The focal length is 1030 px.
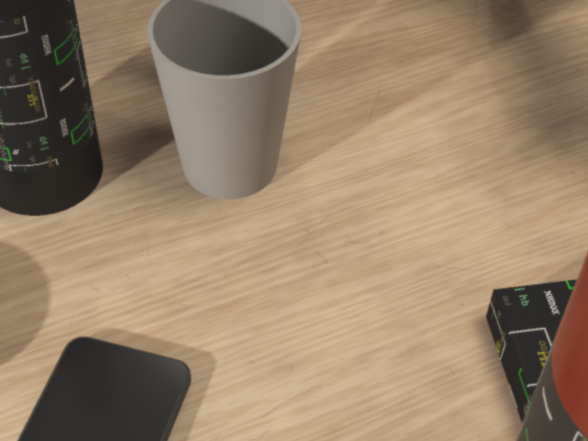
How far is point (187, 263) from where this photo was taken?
615 millimetres

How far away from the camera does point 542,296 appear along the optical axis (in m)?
0.57

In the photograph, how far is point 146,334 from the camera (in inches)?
22.88

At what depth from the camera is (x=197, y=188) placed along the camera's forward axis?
2.135 ft

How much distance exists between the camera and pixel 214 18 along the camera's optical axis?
2.045ft

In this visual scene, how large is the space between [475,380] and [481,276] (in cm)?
7.3

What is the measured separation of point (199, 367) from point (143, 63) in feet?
0.84

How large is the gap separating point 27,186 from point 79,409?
0.15m

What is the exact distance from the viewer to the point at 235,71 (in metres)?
0.65

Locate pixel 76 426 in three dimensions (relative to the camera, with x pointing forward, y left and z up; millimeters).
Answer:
(534, 113, -107)

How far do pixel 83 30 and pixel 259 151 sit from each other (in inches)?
8.36

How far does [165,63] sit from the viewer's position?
1.847 ft

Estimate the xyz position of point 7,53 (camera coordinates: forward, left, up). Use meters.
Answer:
(0.538, 0.149, 0.087)

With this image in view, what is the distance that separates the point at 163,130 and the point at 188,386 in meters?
0.20

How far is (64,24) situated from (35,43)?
0.02 metres

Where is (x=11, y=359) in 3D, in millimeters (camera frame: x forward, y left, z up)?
(569, 156, -77)

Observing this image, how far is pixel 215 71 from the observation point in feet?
2.13

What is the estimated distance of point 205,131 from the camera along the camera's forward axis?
0.59 metres
